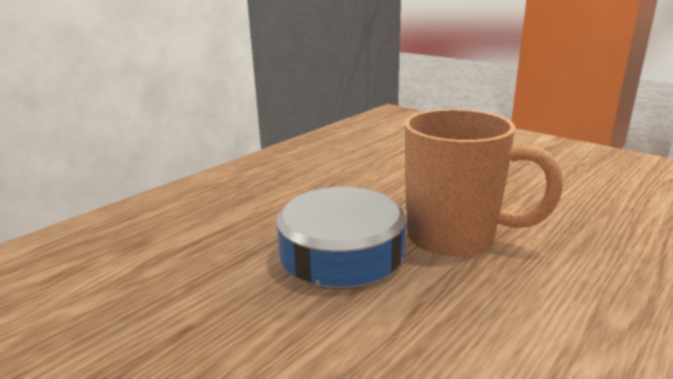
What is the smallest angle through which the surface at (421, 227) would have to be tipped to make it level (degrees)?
86°
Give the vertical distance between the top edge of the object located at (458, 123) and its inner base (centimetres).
8.1 centimeters
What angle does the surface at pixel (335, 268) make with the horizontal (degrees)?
90°
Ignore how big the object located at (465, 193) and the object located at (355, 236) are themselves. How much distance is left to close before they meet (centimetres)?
0.9 centimeters
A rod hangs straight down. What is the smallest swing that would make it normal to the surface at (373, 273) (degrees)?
90°
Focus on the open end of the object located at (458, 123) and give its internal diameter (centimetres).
6.6 centimeters
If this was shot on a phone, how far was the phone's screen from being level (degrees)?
65°
